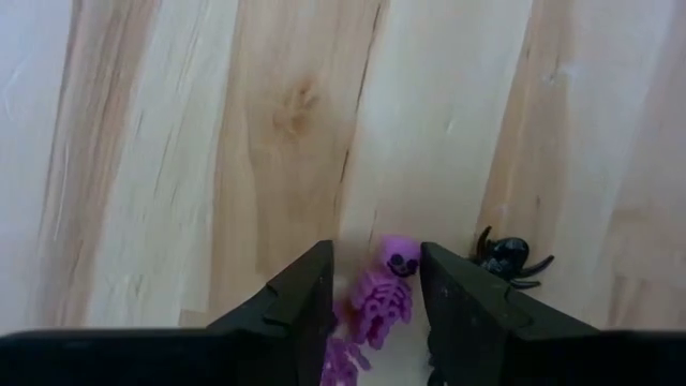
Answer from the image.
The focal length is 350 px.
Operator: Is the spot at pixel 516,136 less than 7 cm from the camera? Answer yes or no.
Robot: No
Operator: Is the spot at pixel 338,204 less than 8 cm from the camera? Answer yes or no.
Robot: No
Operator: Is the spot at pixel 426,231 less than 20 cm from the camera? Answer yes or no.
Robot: Yes
